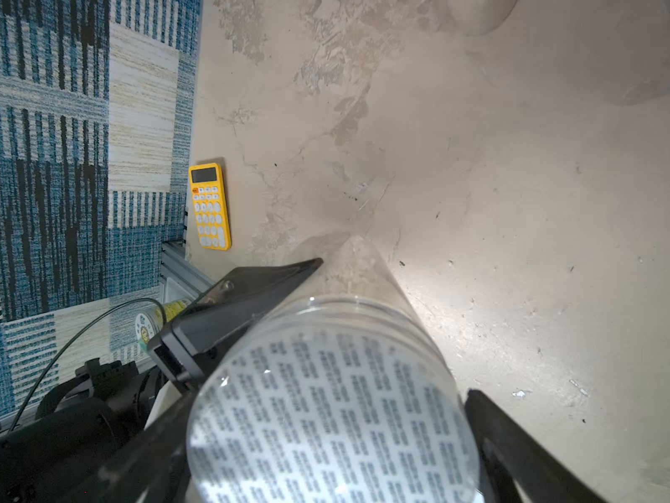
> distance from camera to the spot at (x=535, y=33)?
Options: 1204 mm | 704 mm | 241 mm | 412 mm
241 mm
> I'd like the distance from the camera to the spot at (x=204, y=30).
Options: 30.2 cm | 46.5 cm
46.5 cm
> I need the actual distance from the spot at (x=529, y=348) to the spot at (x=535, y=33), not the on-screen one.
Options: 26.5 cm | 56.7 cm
26.5 cm
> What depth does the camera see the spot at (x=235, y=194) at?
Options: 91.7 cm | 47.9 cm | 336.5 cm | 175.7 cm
47.9 cm
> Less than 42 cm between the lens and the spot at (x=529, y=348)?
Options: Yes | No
Yes
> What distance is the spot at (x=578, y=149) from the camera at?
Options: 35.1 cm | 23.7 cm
23.7 cm
